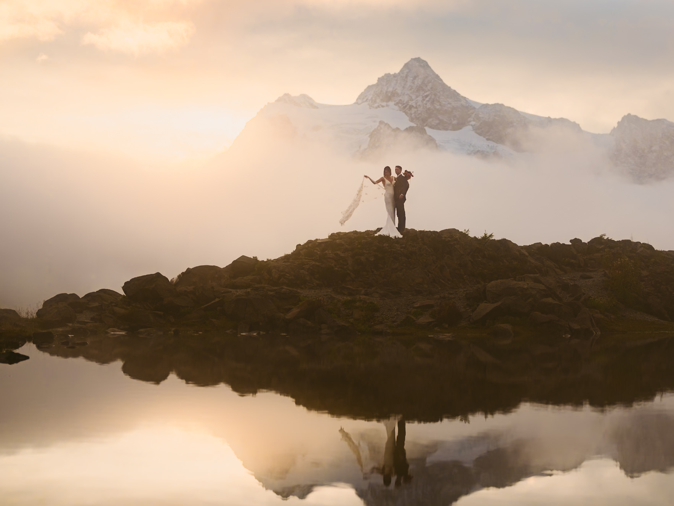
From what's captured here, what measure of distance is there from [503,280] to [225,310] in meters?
26.3

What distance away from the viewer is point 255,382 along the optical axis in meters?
34.7

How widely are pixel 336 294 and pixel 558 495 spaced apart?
5635 centimetres

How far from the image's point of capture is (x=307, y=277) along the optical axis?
75161mm

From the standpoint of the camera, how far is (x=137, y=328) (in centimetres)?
6520

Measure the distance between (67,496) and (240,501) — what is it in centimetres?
367

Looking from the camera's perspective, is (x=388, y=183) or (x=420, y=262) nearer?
(x=388, y=183)

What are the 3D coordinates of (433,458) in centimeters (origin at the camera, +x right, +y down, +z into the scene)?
(251, 536, 1945)

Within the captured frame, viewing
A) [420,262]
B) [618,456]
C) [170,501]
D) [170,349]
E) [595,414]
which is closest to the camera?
[170,501]

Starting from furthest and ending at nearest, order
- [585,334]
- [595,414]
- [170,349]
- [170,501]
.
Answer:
[585,334], [170,349], [595,414], [170,501]

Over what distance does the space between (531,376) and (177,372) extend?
17.5m

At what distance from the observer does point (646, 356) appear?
152ft

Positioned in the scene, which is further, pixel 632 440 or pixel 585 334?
pixel 585 334

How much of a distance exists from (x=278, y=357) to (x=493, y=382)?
1512cm

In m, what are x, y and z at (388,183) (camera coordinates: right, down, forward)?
(4.64, -6.17, 66.42)

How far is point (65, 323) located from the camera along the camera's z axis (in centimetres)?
6734

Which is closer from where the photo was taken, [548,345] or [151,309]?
[548,345]

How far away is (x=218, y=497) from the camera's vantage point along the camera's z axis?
16.3 meters

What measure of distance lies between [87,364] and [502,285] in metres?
41.1

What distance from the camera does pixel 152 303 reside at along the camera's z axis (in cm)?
6950

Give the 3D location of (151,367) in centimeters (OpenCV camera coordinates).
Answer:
(-949, 590, 3935)

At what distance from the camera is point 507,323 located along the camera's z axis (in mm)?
65463

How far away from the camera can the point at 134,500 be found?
630 inches
